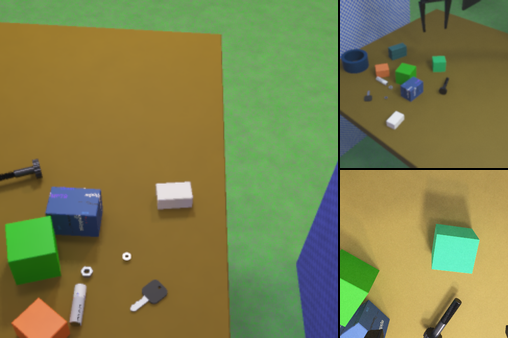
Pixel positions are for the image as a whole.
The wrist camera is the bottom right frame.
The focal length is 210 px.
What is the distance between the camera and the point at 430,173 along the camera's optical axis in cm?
24.5

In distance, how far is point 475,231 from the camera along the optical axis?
0.892 ft

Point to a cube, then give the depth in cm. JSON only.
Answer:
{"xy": [340, 288], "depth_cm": 24.4}

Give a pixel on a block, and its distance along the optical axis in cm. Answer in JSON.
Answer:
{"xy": [454, 249], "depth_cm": 23.4}

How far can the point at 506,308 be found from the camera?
0.318 metres

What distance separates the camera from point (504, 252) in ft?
0.926

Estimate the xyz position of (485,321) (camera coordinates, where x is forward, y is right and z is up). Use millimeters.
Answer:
(329, 98, -106)

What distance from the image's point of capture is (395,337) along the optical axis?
34.4 cm

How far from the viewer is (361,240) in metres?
0.281

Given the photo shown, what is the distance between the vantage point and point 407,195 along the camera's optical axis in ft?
0.841

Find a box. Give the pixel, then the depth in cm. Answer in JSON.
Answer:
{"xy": [354, 332], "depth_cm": 27.8}

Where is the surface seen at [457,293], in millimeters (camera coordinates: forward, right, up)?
(310, 50, -58)

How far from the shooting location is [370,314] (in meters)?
0.300

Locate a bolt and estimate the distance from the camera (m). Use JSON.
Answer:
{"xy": [434, 334], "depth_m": 0.315}
